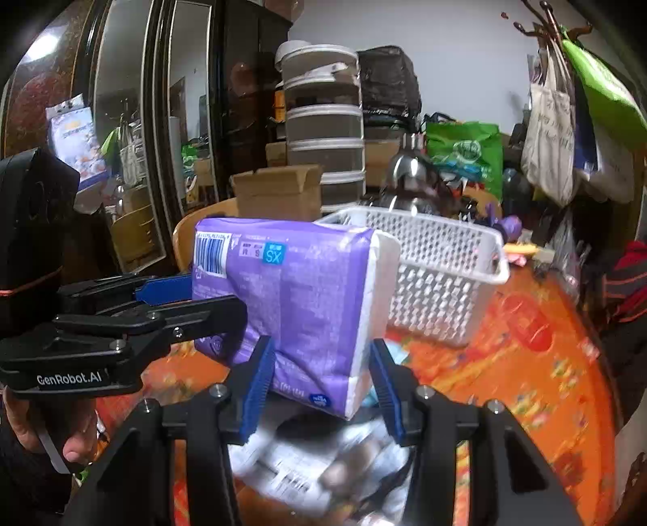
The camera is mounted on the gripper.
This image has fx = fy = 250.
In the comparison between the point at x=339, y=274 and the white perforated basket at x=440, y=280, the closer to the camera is the point at x=339, y=274.
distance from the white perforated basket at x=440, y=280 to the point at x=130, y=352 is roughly 28.4 cm
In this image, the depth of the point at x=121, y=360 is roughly 6.1 cm.
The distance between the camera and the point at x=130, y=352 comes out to 6.7 cm.
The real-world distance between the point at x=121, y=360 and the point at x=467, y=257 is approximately 49.1 cm.
